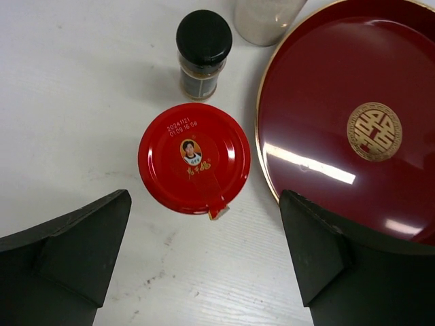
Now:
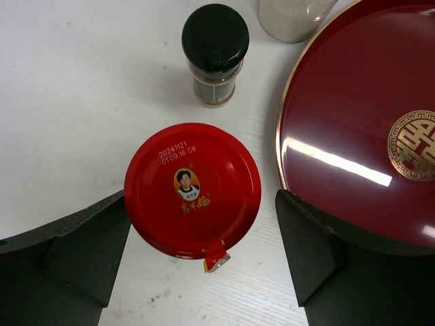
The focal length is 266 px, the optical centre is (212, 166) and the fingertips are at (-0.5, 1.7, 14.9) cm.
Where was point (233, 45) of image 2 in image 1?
[219, 43]
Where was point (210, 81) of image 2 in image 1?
[198, 76]
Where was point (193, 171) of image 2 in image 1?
[195, 141]
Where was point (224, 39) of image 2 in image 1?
[212, 39]
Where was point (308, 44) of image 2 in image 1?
[277, 46]
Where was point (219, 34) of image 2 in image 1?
[208, 34]
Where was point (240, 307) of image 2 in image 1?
[229, 281]
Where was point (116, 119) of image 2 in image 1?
[109, 114]
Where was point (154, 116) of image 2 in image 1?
[145, 112]
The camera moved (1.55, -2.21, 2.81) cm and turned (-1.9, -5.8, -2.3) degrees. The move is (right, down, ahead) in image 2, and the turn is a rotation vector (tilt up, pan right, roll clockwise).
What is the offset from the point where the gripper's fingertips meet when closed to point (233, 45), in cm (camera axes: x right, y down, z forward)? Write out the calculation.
In image 1: (219, 43)
Lens distortion: small
With the camera's turn undone = (219, 43) rotated by (1.9, 5.8, 2.3) degrees = (252, 32)
Disparity in x = 252 - 233 = 19 px
Pixels from centre = 252 - 212 = 40 px
Depth = (focal length * move right - pixels from centre * move ahead) / disparity = (266 * 1.55 - 40 * 2.81) / 19 = (412.3 - 112.4) / 19 = 299.9 / 19 = 15.8 cm
Right of the camera = (x - centre x) * depth / focal length = (233 - 212) * 15.8 / 266 = 1.2 cm
Down from the camera = (y - centre y) * depth / focal length = (45 - 166) * 15.8 / 266 = -7.2 cm
From the fingertips = (right, down, depth) - fingertips = (1.2, -7.2, 15.8) - (-0.5, 1.7, 14.9) = (1.7, -8.9, 0.9) cm
If I closed now, would that point be between the fingertips? no
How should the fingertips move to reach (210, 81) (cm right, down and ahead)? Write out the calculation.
In image 1: (198, 76)
Lens distortion: small
With the camera's turn undone = (198, 76) rotated by (1.9, 5.8, 2.3) degrees = (229, 66)
Disparity in x = 229 - 210 = 19 px
Pixels from centre = 229 - 212 = 17 px
Depth = (focal length * move right - pixels from centre * move ahead) / disparity = (266 * 1.55 - 17 * 2.81) / 19 = (412.3 - 47.77) / 19 = 364.53 / 19 = 19.2 cm
Right of the camera = (x - centre x) * depth / focal length = (210 - 212) * 19.2 / 266 = -0.1 cm
Down from the camera = (y - centre y) * depth / focal length = (81 - 166) * 19.2 / 266 = -6.1 cm
From the fingertips = (right, down, depth) - fingertips = (-0.1, -6.1, 19.2) - (-0.5, 1.7, 14.9) = (0.4, -7.8, 4.3) cm
If I closed now, would that point be between the fingertips? no
